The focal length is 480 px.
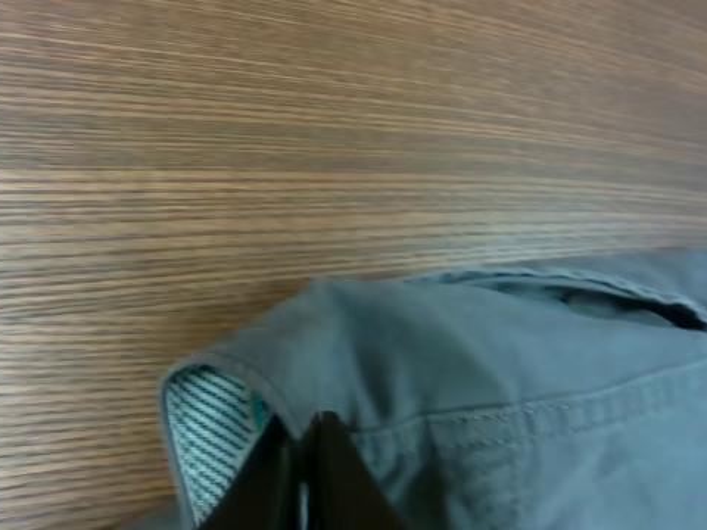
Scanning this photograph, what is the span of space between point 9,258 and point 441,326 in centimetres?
11.7

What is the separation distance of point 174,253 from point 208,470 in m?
0.05

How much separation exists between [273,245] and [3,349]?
7.0 cm

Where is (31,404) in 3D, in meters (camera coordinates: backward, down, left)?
(-0.100, 0.031, 0.072)

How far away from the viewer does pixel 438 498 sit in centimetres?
14.6

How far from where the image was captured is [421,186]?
163 mm

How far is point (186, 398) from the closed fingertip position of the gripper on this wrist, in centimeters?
3.1

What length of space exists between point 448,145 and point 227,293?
0.313 ft

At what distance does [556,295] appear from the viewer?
187mm

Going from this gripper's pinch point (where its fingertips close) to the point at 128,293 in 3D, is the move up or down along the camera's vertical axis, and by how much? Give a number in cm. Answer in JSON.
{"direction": "up", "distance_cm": 2.7}

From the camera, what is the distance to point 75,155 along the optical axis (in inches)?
4.42

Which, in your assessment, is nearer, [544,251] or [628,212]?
[544,251]

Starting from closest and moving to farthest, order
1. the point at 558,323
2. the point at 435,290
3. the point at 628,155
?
the point at 435,290 → the point at 558,323 → the point at 628,155

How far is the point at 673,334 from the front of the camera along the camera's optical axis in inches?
8.27

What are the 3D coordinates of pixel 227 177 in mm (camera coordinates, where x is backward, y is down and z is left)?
(-131, -24, 35)

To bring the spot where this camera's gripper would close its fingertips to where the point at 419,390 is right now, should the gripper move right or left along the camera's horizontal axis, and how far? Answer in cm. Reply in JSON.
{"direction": "right", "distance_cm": 2.9}

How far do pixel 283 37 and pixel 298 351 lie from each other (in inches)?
3.83

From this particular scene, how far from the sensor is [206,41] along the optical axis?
134 mm

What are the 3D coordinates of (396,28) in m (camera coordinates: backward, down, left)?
(-0.170, -0.083, -0.015)

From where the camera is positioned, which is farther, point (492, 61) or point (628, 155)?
point (628, 155)

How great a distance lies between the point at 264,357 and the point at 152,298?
0.112ft

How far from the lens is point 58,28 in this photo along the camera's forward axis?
11.5 centimetres

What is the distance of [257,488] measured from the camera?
0.206 ft

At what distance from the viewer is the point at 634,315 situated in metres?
0.20

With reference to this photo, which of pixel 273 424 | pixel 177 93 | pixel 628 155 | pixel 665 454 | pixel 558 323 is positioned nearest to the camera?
pixel 273 424

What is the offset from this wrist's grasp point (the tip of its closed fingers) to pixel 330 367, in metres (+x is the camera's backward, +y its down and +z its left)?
(-0.029, -0.008, -0.004)
